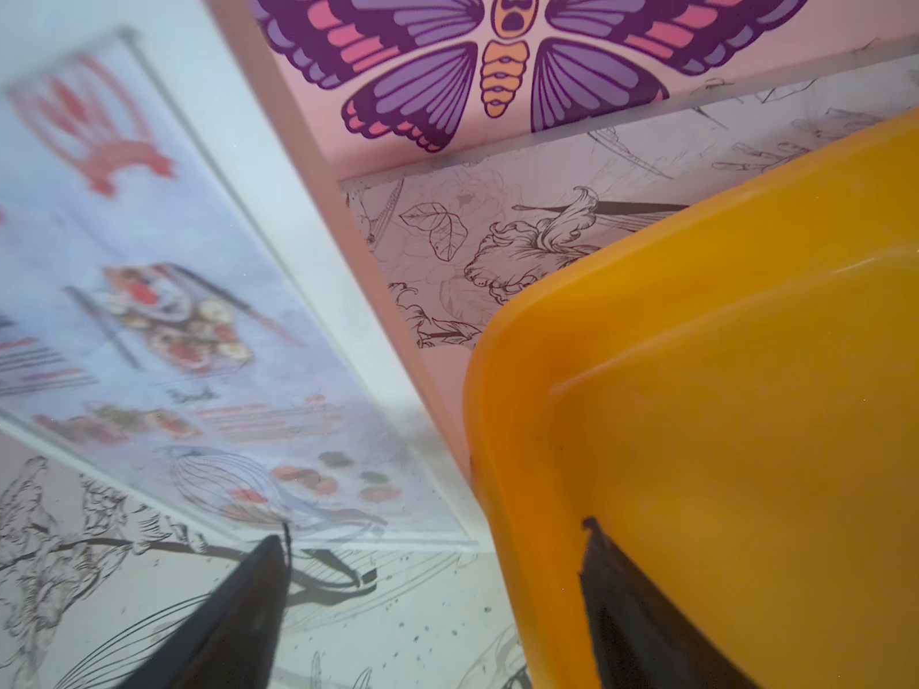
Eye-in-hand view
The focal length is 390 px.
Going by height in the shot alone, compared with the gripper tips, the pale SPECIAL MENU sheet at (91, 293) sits higher.
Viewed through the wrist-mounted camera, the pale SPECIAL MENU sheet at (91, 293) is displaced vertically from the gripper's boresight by 57 mm up.
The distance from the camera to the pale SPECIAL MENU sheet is 88 mm.
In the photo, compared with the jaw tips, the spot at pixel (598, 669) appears lower.
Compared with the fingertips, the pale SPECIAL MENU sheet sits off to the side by 77 mm left.
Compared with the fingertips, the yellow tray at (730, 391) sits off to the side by 139 mm right.
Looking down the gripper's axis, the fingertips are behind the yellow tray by 91 mm.
